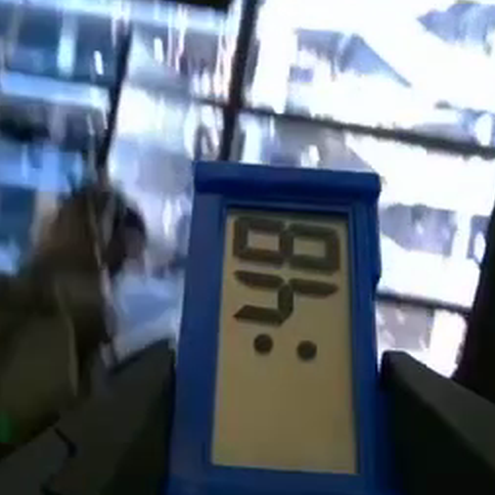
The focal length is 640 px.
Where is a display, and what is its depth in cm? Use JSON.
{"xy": [278, 450], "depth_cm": 9.6}
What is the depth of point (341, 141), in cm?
341.9
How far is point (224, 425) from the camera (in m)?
0.097
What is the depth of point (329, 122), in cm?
340.2
